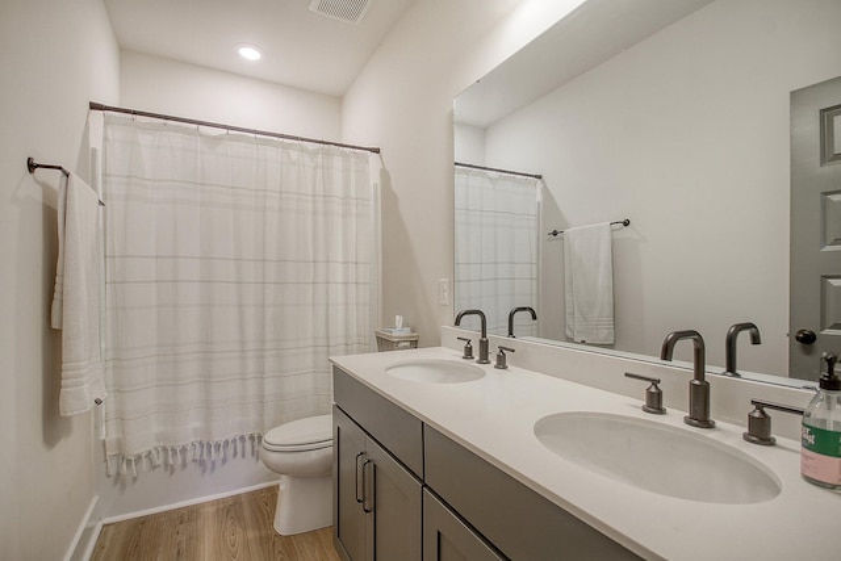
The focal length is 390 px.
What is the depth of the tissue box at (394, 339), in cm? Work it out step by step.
Edges: (375, 340), (419, 336)
Real span ≈ 23.6 cm
Apparent span = √((419 - 375)² + (340 - 336)²) = 44 px
Depth = focal length · real span / apparent span = 390 · 23.6 / 44 = 209.2 cm
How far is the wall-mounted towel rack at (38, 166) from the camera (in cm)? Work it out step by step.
Edges: (26, 165), (103, 200)
Real span ≈ 26.8 cm
Apparent span = √((103 - 26)² + (200 - 165)²) = 85 px
Depth = focal length · real span / apparent span = 390 · 26.8 / 85 = 123.0 cm
